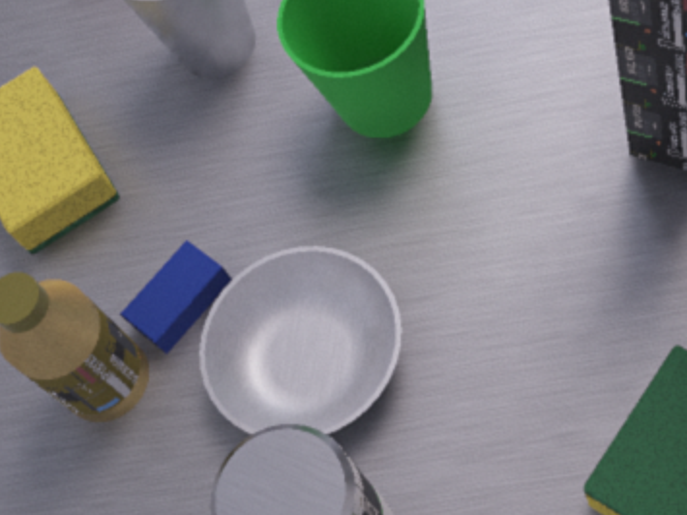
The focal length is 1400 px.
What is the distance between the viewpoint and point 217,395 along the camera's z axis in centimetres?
81.9

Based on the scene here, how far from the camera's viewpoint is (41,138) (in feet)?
3.005

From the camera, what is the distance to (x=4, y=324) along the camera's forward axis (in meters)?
0.755

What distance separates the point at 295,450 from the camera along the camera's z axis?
70.2cm

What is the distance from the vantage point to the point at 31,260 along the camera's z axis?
0.921 metres

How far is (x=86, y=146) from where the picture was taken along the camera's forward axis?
919 mm

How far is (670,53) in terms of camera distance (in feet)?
2.369

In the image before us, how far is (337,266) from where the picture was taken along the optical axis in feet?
2.762

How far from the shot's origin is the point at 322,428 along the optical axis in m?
0.799
